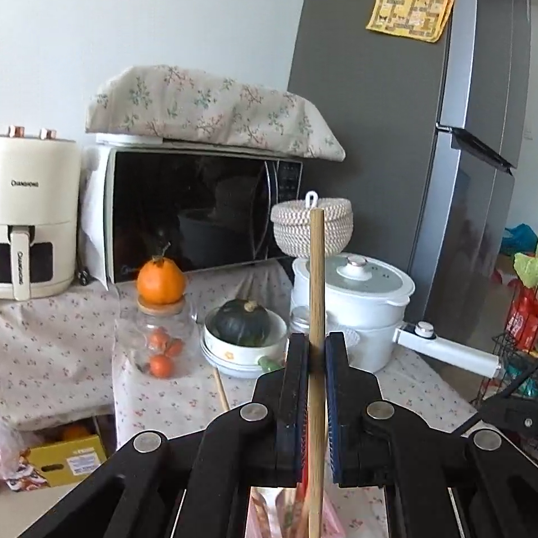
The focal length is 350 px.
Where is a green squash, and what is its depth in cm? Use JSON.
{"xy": [242, 323], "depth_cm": 57.8}
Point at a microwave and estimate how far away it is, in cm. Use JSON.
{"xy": [188, 204], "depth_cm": 63.2}
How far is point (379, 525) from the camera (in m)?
0.321
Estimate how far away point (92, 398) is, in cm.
55.5
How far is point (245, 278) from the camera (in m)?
0.846
